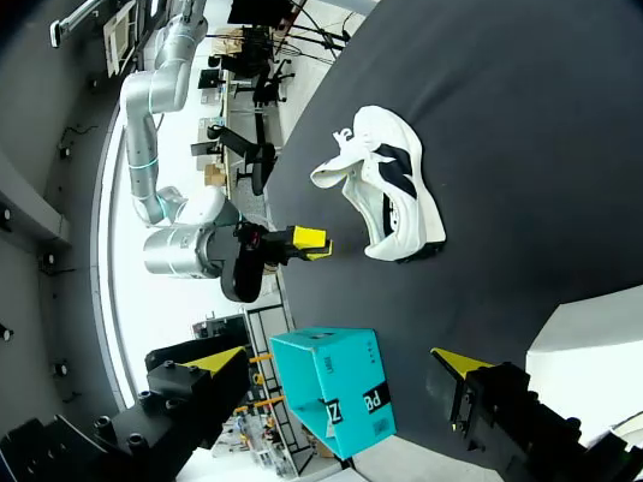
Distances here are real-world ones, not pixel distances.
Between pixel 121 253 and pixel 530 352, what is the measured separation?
12.245 ft

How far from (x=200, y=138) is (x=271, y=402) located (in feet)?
12.543

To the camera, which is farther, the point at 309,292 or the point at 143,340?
the point at 143,340

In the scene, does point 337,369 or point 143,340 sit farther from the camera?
point 143,340

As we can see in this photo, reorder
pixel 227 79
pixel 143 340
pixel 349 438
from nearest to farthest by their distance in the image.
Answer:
pixel 349 438
pixel 143 340
pixel 227 79

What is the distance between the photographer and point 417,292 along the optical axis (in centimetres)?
41.7

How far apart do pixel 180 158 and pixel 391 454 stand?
4579 millimetres

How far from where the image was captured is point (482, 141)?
0.275 meters

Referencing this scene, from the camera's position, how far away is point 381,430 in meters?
0.459

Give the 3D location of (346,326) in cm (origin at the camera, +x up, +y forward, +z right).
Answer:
(-22.7, 64.7, 6.6)

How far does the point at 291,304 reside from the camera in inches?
40.97

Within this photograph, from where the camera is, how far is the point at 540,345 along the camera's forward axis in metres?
0.126

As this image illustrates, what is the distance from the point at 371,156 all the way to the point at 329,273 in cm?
40.8

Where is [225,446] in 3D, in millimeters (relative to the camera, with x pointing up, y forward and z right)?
(-2735, 2415, -1378)

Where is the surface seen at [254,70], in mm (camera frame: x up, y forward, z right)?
(2170, 2614, -884)

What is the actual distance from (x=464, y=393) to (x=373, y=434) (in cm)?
55.4

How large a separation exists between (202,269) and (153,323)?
3063 millimetres

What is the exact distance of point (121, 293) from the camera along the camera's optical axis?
2465 mm

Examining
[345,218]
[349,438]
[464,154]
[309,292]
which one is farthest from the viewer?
[309,292]

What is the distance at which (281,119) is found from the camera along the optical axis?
3250 millimetres

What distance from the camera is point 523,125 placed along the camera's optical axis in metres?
0.215

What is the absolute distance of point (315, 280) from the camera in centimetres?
79.6
